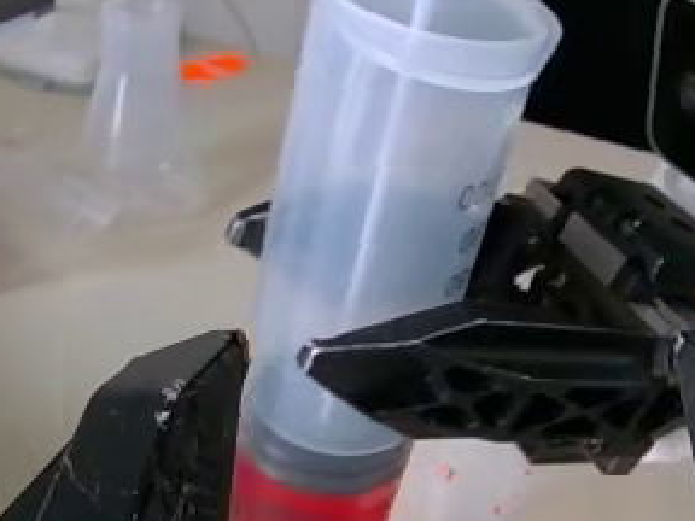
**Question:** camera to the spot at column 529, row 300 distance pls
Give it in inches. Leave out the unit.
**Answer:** 8.4

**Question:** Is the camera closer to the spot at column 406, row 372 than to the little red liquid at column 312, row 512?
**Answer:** yes

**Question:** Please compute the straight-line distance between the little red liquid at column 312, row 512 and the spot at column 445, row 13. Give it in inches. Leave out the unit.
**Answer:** 4.0

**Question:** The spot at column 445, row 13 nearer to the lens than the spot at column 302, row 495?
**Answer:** yes

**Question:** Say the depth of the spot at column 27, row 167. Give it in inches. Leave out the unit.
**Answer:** 22.8

